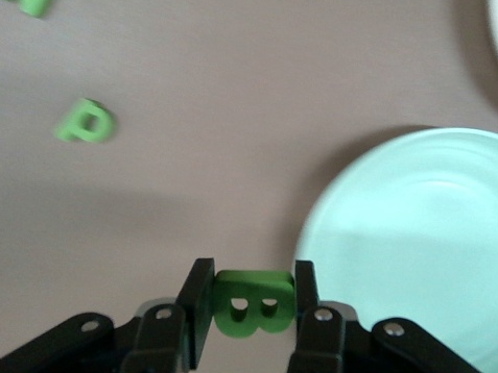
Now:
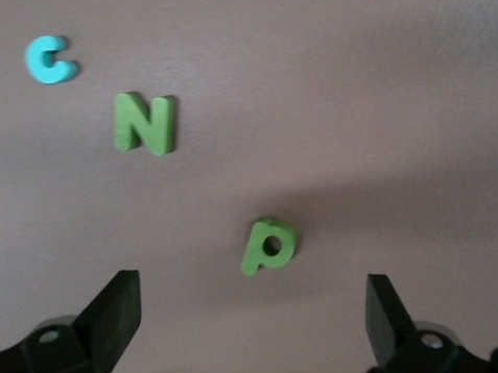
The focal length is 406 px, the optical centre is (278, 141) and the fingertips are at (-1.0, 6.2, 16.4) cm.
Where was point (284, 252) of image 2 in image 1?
[96, 133]
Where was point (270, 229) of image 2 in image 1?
[92, 108]
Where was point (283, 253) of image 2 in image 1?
[96, 133]
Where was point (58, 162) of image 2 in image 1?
out of view
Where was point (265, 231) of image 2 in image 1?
[86, 108]
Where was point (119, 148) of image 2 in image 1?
out of view
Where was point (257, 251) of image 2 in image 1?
[72, 121]
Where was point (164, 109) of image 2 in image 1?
out of view
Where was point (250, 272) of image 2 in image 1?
[58, 136]
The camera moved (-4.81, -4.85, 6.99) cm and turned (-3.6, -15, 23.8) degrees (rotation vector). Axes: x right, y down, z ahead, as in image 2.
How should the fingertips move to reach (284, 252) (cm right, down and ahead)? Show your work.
Same point in image 1: (96, 133)
Lens distortion: small
With the camera's turn undone = (96, 133) rotated by (3.6, 15, -23.8) degrees = (216, 157)
Shift in y = 157 - 252 = -95 px
Pixels from centre = 157 - 141 = 16 px
Depth = (focal length · move down - pixels from centre · move ahead) / shift = (406 · (-4.85) - 16 · 6.99) / (-95) = (-1969.1 - 111.84) / (-95) = -2080.94 / (-95) = 21.9 cm
Right of the camera = (x - centre x) · depth / focal length = (284 - 278) · 21.9 / 406 = 0.3 cm
Down from the camera = (y - centre y) · depth / focal length = (252 - 141) · 21.9 / 406 = 6.0 cm
Offset = (right, down, depth) - fingertips = (0.3, 6.0, 21.9) - (-1.0, 6.2, 16.4) = (1.3, -0.2, 5.5) cm
Between the fingers? no
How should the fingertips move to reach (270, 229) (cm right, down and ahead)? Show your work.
Same point in image 1: (92, 108)
Lens distortion: small
With the camera's turn undone = (92, 108) rotated by (3.6, 15, -23.8) degrees = (204, 138)
Shift in y = 138 - 229 = -91 px
Pixels from centre = 138 - 141 = -3 px
Depth = (focal length · move down - pixels from centre · move ahead) / shift = (406 · (-4.85) - (-3) · 6.99) / (-91) = (-1969.1 - (-20.97)) / (-91) = -1948.13 / (-91) = 21.4 cm
Right of the camera = (x - centre x) · depth / focal length = (270 - 278) · 21.4 / 406 = -0.4 cm
Down from the camera = (y - centre y) · depth / focal length = (229 - 141) · 21.4 / 406 = 4.6 cm
Offset = (right, down, depth) - fingertips = (-0.4, 4.6, 21.4) - (-1.0, 6.2, 16.4) = (0.6, -1.6, 5.0) cm
Between the fingers? no
